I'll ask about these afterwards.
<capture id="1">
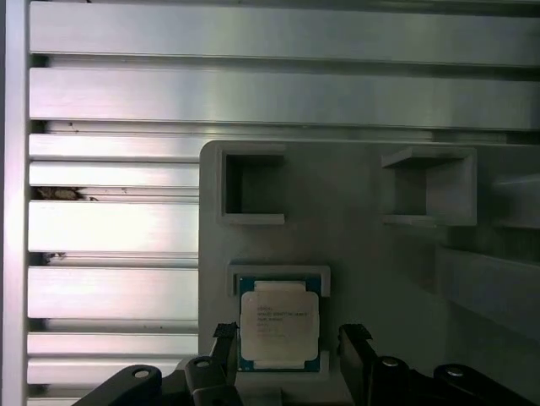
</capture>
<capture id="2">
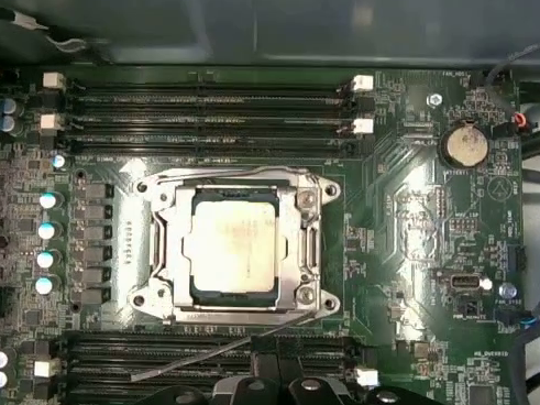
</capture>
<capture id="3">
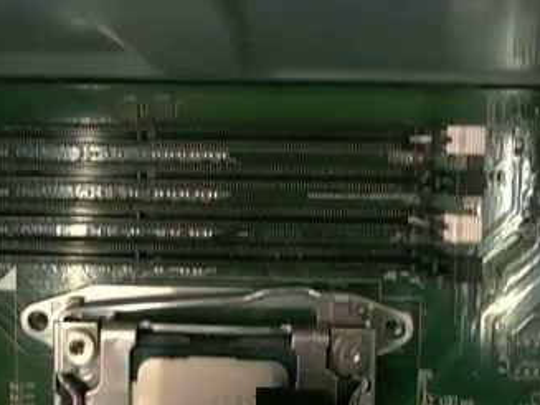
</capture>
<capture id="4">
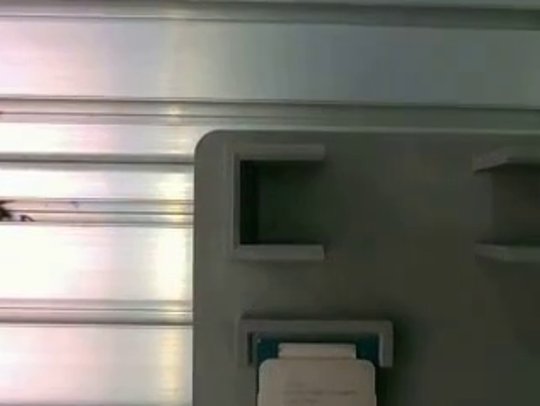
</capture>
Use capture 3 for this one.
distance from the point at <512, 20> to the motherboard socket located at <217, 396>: 12.1 centimeters
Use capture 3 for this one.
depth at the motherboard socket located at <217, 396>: 17.1 centimeters
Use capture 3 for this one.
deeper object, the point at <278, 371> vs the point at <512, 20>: the point at <278, 371>
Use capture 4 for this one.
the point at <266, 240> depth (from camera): 25.9 centimeters
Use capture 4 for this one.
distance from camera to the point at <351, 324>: 24.6 centimeters
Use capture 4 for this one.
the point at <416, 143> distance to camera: 25.8 centimeters
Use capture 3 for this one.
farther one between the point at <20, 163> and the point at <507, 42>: the point at <20, 163>
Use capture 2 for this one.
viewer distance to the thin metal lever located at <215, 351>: 21.6 centimeters
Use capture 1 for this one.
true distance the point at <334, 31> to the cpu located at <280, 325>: 17.6 centimeters
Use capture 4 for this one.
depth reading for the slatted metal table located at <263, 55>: 26.6 centimeters
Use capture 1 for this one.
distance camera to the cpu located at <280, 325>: 18.1 centimeters
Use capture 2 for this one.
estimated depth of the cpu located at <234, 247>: 21.2 centimeters
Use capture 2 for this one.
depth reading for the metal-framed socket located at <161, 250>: 21.4 centimeters
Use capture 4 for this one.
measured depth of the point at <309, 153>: 22.3 centimeters
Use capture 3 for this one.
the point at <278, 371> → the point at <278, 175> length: 5.0 centimeters
